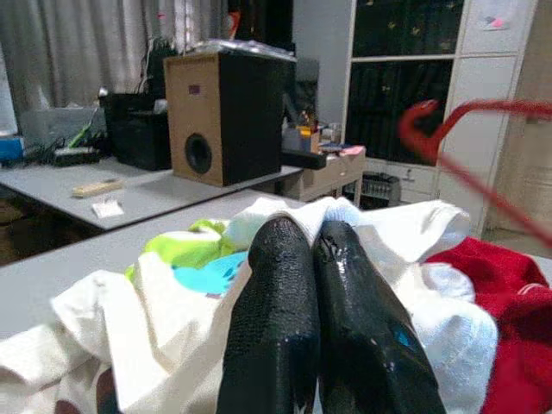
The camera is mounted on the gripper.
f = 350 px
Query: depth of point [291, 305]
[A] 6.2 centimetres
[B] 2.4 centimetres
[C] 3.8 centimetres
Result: A
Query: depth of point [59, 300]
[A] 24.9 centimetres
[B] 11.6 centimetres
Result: A
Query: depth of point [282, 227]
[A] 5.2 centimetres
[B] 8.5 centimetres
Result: B
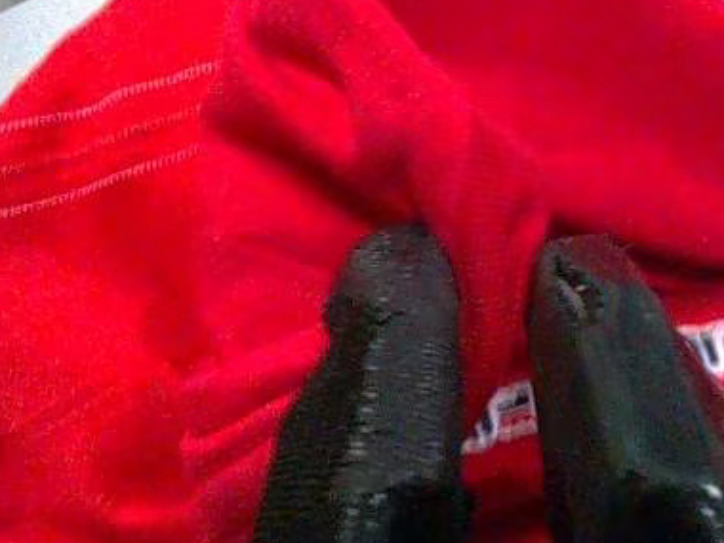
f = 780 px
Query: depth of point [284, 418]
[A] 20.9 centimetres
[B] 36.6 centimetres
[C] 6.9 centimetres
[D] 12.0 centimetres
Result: C
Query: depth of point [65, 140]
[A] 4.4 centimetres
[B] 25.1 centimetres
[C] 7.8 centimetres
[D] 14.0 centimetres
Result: D
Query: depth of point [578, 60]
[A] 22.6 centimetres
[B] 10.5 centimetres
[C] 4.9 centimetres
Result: B
